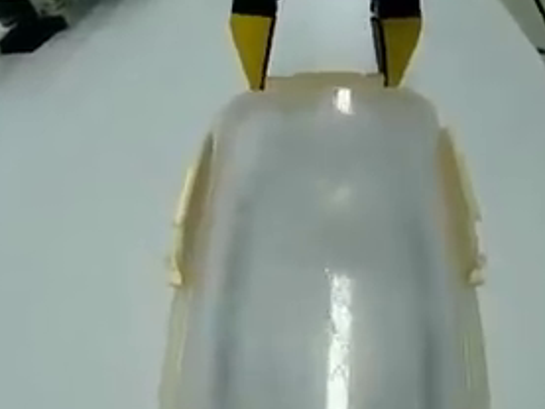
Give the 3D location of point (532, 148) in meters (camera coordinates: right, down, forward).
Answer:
(0.185, -0.049, 0.260)

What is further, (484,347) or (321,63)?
(321,63)

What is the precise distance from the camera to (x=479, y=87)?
30.8cm

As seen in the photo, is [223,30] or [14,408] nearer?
[14,408]

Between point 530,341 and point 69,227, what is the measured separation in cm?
30.0

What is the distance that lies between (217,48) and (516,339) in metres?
0.356

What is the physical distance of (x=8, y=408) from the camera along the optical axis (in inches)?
7.69

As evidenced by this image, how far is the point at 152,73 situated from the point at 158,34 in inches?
3.62

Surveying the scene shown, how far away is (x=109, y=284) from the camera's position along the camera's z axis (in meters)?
0.238

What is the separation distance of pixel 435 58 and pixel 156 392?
13.39 inches

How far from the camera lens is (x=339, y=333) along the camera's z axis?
17.7 cm

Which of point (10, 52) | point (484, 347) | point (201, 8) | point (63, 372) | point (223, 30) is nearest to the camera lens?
point (484, 347)

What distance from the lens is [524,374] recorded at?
166 mm

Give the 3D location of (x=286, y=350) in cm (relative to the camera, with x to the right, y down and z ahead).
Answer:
(0.5, 6.4, 17.5)

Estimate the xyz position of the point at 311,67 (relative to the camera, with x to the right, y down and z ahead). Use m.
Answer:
(0.031, -0.118, 0.345)

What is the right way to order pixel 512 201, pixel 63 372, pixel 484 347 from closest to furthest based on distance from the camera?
pixel 484 347
pixel 63 372
pixel 512 201

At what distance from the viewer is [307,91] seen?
22.2 centimetres

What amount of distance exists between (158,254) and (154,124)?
128mm

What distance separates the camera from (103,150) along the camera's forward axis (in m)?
0.320

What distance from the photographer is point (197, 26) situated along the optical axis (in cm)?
43.4

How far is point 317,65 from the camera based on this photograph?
13.64 inches

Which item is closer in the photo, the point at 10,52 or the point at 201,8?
the point at 201,8

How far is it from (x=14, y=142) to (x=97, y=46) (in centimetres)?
16.6
